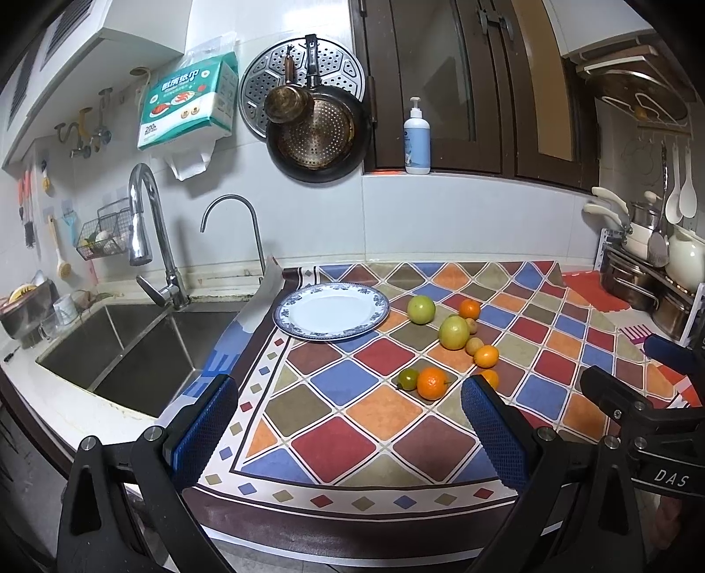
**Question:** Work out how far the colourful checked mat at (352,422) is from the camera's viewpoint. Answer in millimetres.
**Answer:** 290 mm.

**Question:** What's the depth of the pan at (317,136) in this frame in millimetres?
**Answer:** 483 mm.

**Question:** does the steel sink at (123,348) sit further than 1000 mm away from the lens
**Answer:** Nope.

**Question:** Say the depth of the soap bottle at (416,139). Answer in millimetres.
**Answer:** 514 mm.

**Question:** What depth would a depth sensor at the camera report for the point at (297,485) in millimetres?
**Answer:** 216 mm.

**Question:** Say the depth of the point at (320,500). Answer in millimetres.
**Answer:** 200 mm.

